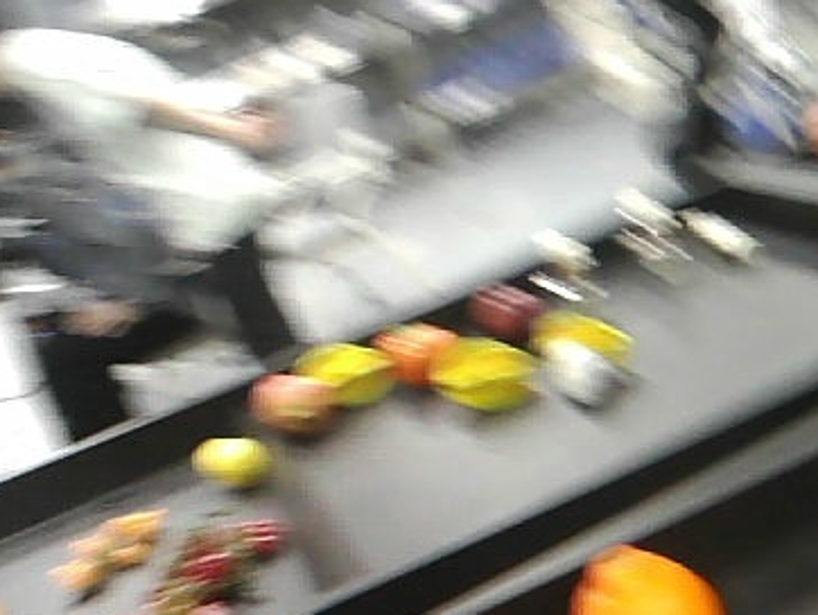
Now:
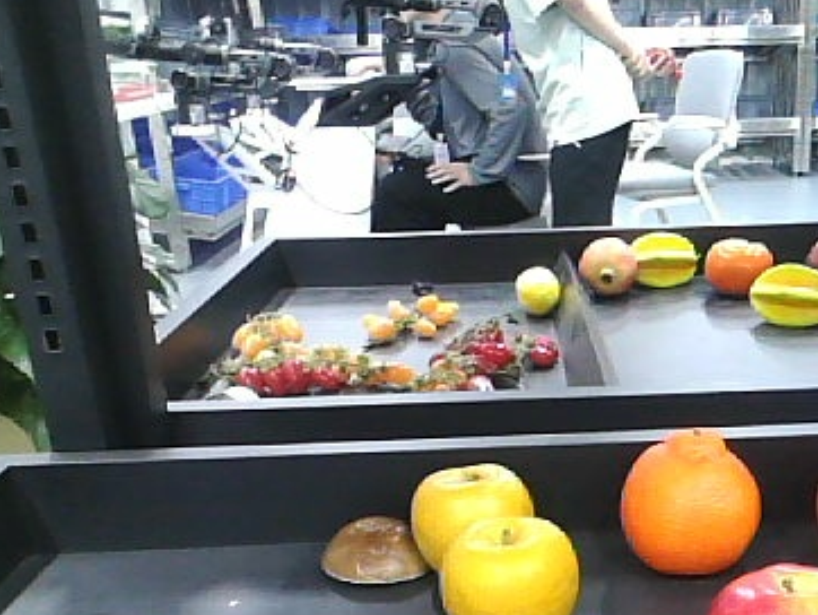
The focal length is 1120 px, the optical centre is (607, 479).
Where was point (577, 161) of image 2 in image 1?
[242, 261]
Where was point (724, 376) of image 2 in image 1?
[454, 495]
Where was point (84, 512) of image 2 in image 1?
out of view
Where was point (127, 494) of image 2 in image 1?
out of view
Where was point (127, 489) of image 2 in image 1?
out of view
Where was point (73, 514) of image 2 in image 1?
out of view
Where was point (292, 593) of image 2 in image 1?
out of view
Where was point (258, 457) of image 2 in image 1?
out of view
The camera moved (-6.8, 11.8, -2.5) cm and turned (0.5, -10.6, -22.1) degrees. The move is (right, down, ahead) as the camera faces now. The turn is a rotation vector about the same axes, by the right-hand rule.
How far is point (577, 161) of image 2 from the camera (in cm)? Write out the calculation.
Same point in image 1: (242, 261)
Lens distortion: small
Without the rotation = (242, 261) rotated by (-0.5, 10.6, 22.1) degrees = (558, 200)
Parallax in y = 200 − 161 = 39 px
Pixels from centre = 200 − 479 = -279 px
Depth = (focal length × move down − pixels from centre × move ahead) ÷ parallax = (1120 × 11.8 − (-279) × (-2.5)) ÷ 39 = (13216 − 697.5) ÷ 39 = 12518.5 ÷ 39 = 321.0 cm
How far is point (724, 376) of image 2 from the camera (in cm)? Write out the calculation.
Same point in image 1: (454, 495)
Lens distortion: small
Without the rotation = (454, 495) rotated by (-0.5, 10.6, 22.1) degrees = (660, 485)
Parallax in y = 485 − 376 = 109 px
Pixels from centre = 485 − 479 = 6 px
Depth = (focal length × move down − pixels from centre × move ahead) ÷ parallax = (1120 × 11.8 − 6 × (-2.5)) ÷ 109 = (13216 − (-15)) ÷ 109 = 13231 ÷ 109 = 121.4 cm
